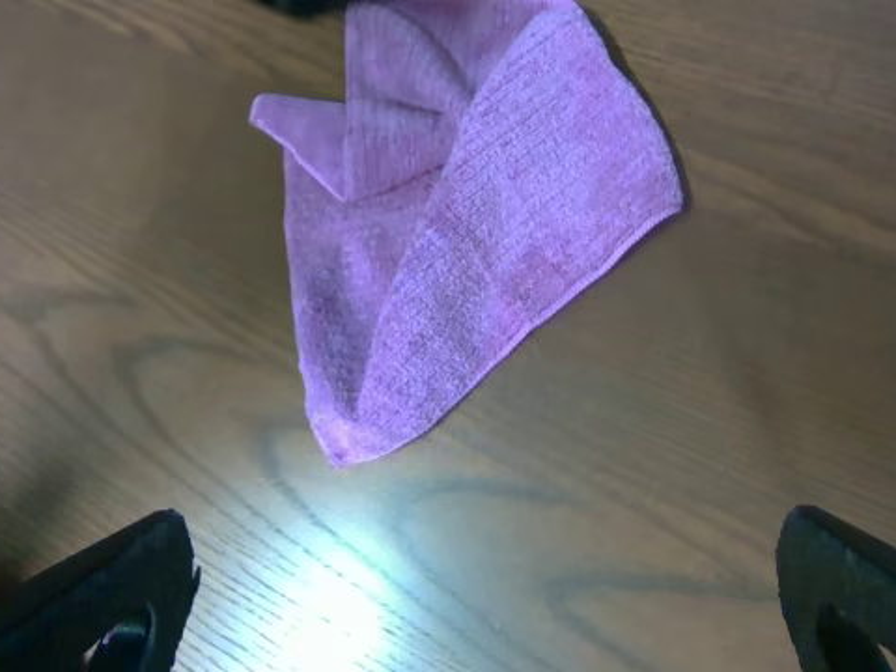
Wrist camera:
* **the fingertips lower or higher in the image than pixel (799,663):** higher
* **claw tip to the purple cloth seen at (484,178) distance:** 291 mm
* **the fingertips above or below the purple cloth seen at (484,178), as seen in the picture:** below
